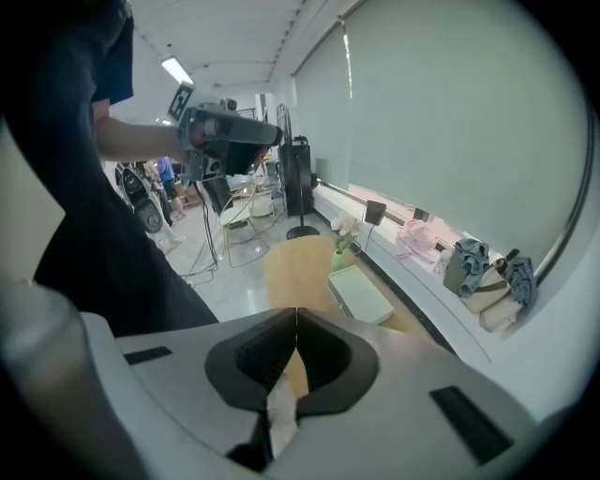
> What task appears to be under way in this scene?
A person appears to be operating a hand-held gripper device near a wooden table.
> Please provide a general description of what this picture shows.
A wide-angle view from a gripper shows a person in dark clothing holding a grey device in a bright indoor room, with a wooden surface ahead and assorted fabric items along a ledge beneath large pale window coverings.
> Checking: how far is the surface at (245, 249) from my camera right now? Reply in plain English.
It's about 170.8 cm away.
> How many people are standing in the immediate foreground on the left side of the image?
One person
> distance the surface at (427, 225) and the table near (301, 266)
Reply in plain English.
approx 102.7 cm
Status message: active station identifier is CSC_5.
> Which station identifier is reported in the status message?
CSC_5
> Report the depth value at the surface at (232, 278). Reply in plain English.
132.0 cm, roughly.
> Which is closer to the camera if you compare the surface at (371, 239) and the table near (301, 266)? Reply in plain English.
Going with the table near (301, 266).
